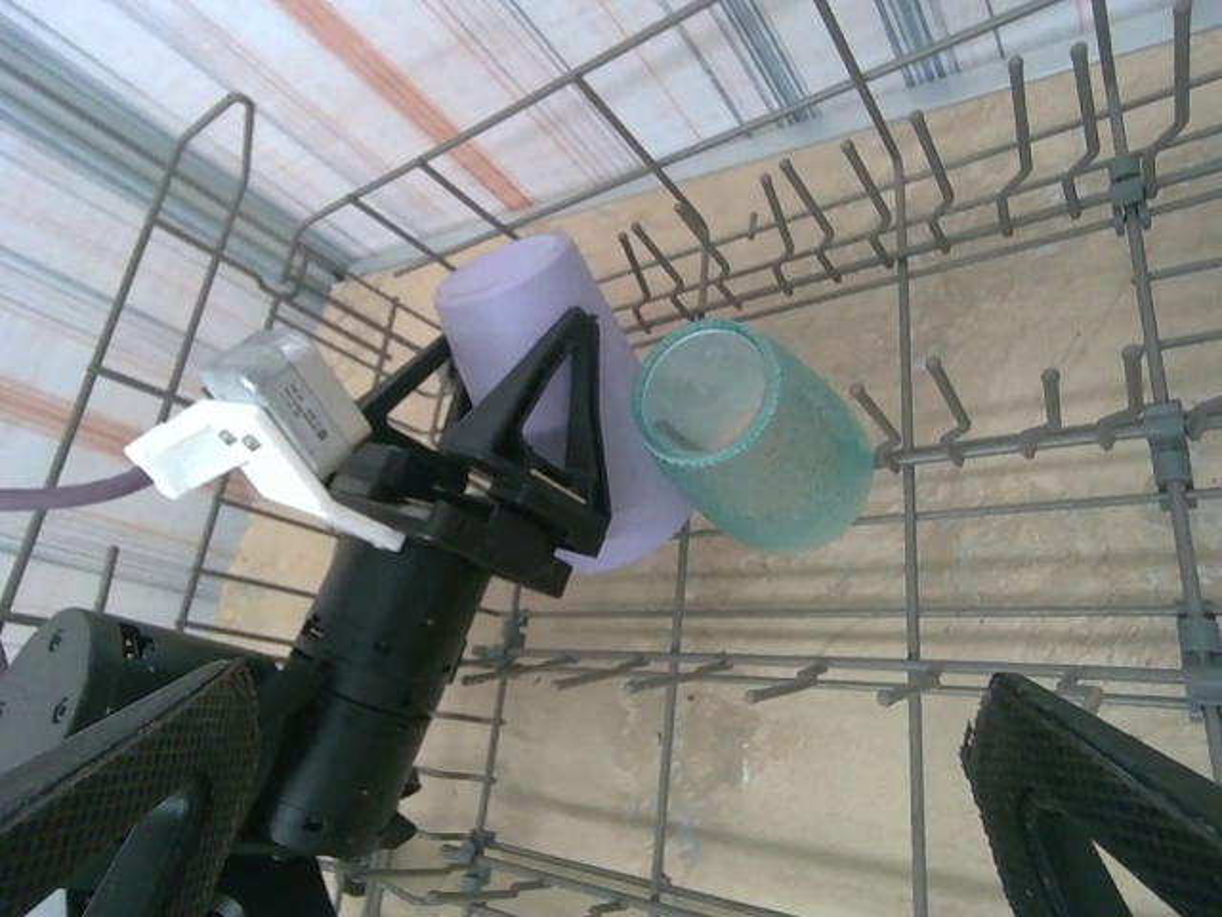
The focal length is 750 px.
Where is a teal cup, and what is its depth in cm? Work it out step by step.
Pixel: (760, 444)
Opposite edges: (691, 497), (814, 374)
Size in pixels = √((814 - 691)² + (497 - 374)²) = 174 px
Physical size ≈ 6.0 cm
Depth = focal length × physical size / size in pixels = 750 × 6.0 / 174 = 25.9 cm
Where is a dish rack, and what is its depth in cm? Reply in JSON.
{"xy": [927, 214], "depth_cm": 38.9}
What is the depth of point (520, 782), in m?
0.420
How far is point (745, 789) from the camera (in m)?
0.343
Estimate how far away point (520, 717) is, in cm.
43.7
